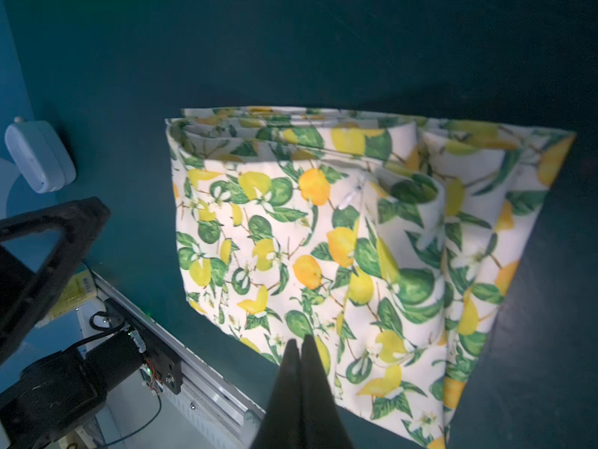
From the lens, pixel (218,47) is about 18 centimeters away.
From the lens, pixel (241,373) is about 28 centimeters away.
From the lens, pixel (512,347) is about 14 centimeters away.
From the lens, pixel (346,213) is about 14 centimeters away.
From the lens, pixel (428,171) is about 12 centimeters away.
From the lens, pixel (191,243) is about 20 centimeters away.
